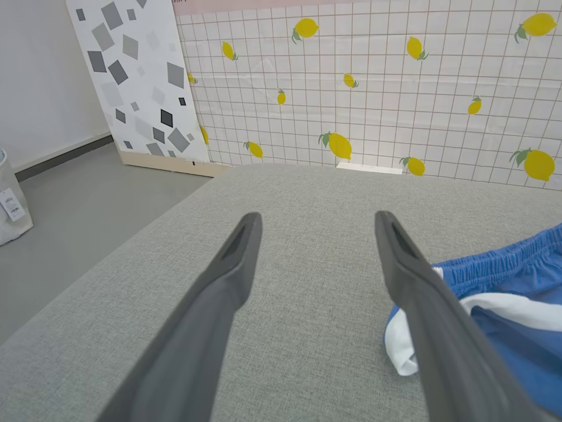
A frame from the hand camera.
Does the point at 526,155 appear deeper in the image than the point at 341,230? yes
How far off is the point at 34,252 from whoever took this picture? Use a full sentence. The distance from the camera to the point at 34,252 is 103.5cm.
The lemon-patterned panel at 401,88: more than 100cm from the lens or not? no
So which is further, the point at 140,57 or the point at 368,377? Use a full sentence. Comparing the point at 368,377 and the point at 140,57, the more distant object is the point at 140,57.
Is the point at 348,157 less than 200cm from the camera? yes
What's the distance from my viewpoint to the point at 441,388? Use a full sentence. Judging by eye, the point at 441,388 is 5.7cm from the camera.
